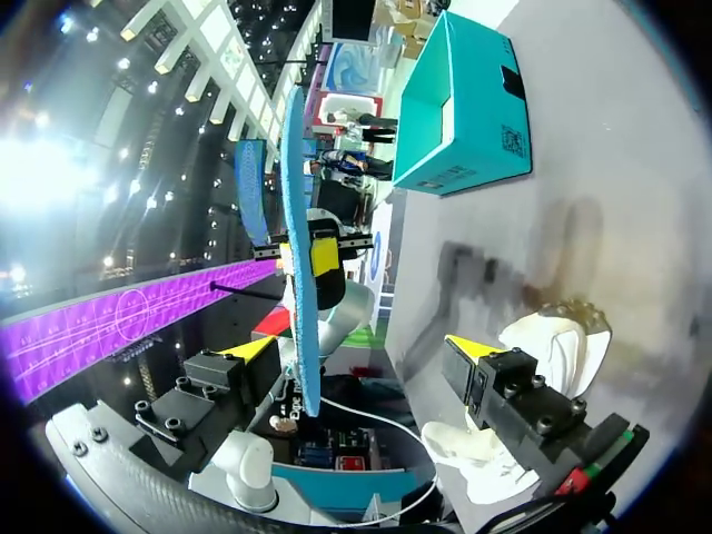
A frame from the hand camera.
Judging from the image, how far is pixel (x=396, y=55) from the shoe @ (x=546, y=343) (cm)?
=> 721.4
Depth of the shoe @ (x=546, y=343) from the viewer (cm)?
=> 13.2
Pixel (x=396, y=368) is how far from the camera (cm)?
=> 80.3
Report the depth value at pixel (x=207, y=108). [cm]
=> 497.6
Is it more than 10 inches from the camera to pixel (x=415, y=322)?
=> Yes.
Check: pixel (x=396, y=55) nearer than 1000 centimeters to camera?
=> Yes.
